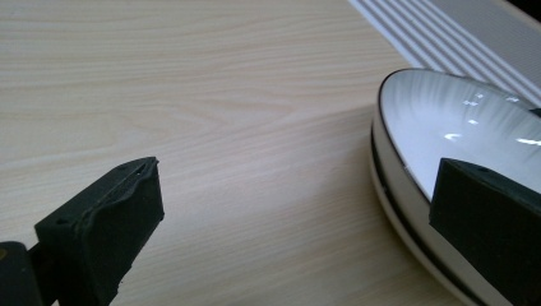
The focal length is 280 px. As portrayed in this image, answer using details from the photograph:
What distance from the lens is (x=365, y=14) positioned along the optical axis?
0.34 m

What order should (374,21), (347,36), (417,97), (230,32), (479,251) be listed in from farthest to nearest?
(374,21) > (347,36) > (230,32) > (417,97) > (479,251)

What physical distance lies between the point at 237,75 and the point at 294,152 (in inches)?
3.34

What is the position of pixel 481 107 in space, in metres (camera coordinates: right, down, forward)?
(0.164, -0.034, 0.211)

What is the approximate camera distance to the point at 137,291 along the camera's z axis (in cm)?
13.1

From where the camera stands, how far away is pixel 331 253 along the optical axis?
0.523ft

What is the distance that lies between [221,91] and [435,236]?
6.67 inches

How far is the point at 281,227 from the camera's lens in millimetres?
162

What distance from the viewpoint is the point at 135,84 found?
204mm

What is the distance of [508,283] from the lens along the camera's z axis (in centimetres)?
6.6

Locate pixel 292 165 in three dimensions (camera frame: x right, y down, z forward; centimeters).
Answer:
(1.6, 0.9, 19.0)

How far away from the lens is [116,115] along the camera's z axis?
7.29 inches

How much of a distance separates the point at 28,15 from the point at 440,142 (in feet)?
1.13

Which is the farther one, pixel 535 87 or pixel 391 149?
pixel 535 87

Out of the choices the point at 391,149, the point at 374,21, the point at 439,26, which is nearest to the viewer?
the point at 391,149

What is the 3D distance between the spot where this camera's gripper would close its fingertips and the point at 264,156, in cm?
7.8

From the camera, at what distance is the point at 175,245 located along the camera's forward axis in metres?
0.15

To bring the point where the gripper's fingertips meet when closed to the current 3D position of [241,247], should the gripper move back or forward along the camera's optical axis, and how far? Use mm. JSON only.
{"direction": "forward", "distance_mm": 39}

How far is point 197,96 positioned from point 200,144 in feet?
0.15

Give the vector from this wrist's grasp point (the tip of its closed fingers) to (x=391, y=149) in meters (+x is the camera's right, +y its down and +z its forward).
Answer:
(0.052, -0.008, 0.029)

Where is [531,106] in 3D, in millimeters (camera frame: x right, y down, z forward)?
(194, -34, 203)

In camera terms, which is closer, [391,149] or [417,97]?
[391,149]

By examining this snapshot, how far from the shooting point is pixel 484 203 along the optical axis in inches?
2.75

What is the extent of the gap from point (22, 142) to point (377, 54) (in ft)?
1.01

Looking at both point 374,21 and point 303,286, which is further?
point 374,21

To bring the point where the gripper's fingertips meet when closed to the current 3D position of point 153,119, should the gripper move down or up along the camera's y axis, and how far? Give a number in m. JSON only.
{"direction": "up", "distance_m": 0.030}

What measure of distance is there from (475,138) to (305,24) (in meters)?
0.20
